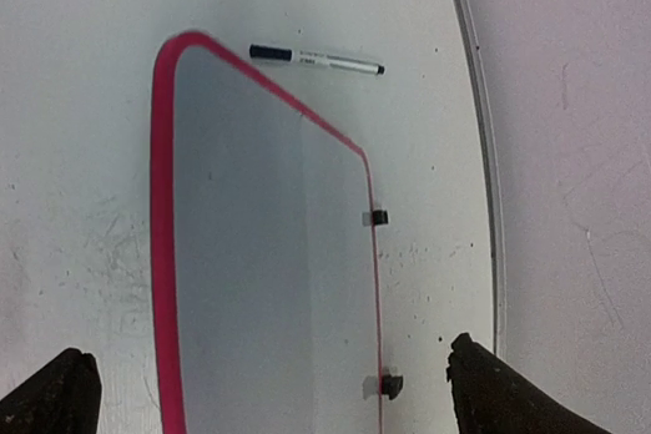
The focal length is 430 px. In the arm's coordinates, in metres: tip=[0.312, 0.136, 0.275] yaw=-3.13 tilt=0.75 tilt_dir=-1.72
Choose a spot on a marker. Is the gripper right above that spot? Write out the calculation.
Marker: pixel (338, 60)
Going straight down, the gripper lands at: (225, 306)
Error right in the picture ~ 0.112 m
Error up in the picture ~ 0.241 m
Picture right, in the arm's axes = (cos(yaw), sin(yaw)) = (cos(-3.13), sin(-3.13)) = (-1.000, -0.012)
Picture up, in the arm's axes = (-sin(yaw), cos(yaw)) = (0.012, -1.000)
Move = error right * picture right + error up * picture up = 0.112 * (-1.000, -0.012) + 0.241 * (0.012, -1.000) = (-0.109, -0.242) m
Target = tip + move = (0.312, 0.136) + (-0.109, -0.242) = (0.203, -0.106) m
Distance to move = sqrt((-0.109)**2 + (-0.242)**2) = 0.265 m
Lined up (within 0.02 m)? 0.265 >= 0.02, so no
